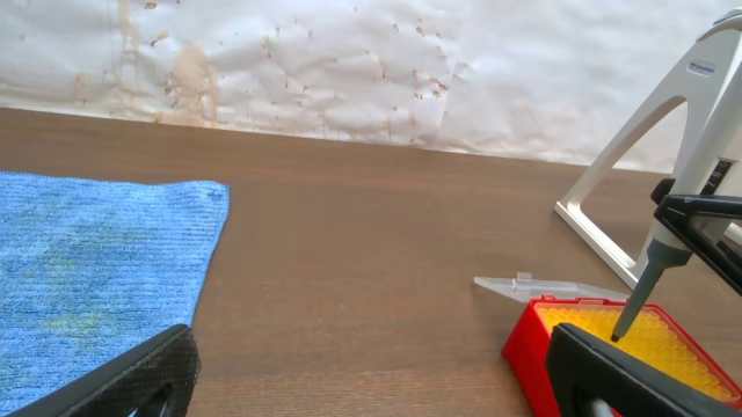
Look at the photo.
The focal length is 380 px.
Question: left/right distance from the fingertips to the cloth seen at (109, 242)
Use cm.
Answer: Left by 24.1 centimeters.

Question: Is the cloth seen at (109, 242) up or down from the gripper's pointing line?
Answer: Down.

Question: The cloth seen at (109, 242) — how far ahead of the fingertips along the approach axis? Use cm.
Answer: 20.0 centimeters.

